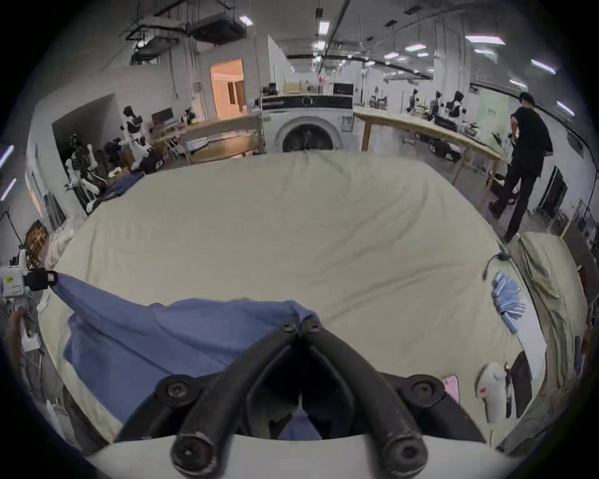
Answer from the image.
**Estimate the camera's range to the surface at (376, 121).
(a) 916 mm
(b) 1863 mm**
a

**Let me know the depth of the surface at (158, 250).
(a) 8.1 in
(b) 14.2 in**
b

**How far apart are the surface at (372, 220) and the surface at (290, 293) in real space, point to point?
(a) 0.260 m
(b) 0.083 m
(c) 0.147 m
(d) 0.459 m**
a

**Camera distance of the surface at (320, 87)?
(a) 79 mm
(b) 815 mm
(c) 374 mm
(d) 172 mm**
b

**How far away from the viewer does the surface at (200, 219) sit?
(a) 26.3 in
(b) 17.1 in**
b

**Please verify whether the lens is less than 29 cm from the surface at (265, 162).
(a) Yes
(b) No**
b

